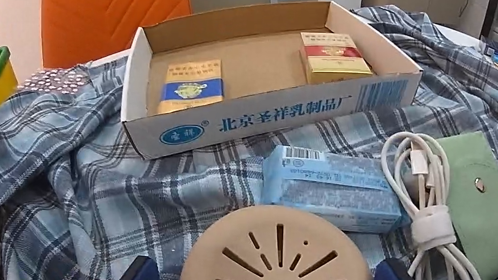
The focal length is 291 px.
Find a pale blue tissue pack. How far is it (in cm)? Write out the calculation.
Position in the image: (332, 190)
Edge pixels: (262, 179), (398, 200)
Apparent size = sqrt((398 - 262)**2 + (200 - 179)**2) = 138 px
Actual size ~ 7.6 cm
Distance from the camera = focal length * actual size / apparent size = 291 * 7.6 / 138 = 16.0 cm
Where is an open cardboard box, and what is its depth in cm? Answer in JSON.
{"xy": [271, 115], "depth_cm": 20.2}
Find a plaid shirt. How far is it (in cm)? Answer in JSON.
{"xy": [30, 204], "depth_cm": 15.8}
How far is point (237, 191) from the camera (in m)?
0.159
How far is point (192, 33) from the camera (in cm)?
30.4
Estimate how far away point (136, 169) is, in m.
0.201
